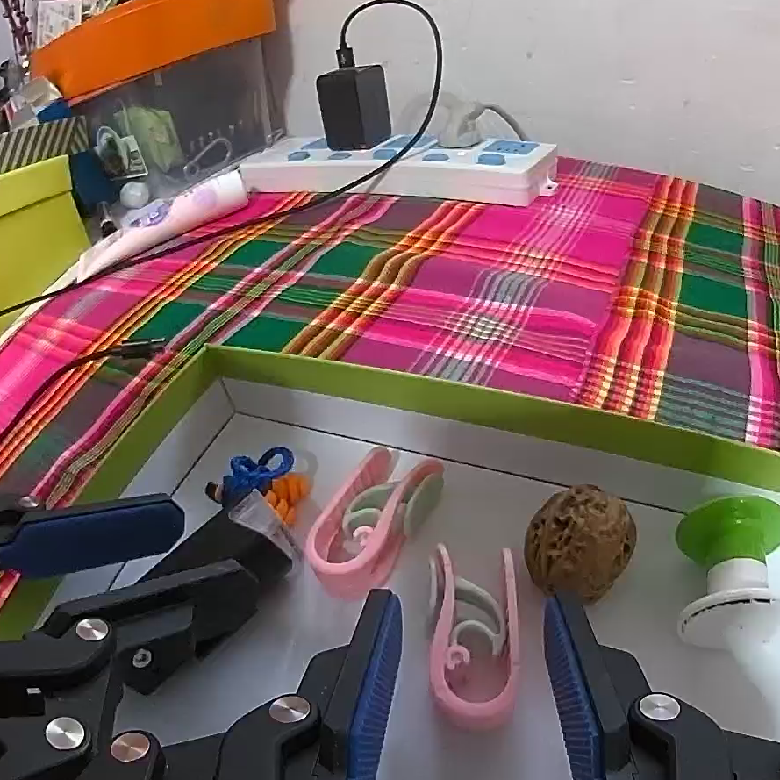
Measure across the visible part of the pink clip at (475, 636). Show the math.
True size ≈ 2.0 cm
Opposite edges: (433, 636), (519, 637)
Apparent size = √((519 − 433)² + (637 − 636)²) = 86 px
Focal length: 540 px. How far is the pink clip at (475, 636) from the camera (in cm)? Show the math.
Depth = focal length × true size / apparent size = 540 × 2.0 / 86 = 12.6 cm
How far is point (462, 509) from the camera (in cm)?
16.8
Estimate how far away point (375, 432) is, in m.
0.181
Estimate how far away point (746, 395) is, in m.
0.194
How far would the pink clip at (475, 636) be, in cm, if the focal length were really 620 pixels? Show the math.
Depth = focal length × true size / apparent size = 620 × 2.0 / 86 = 14.4 cm
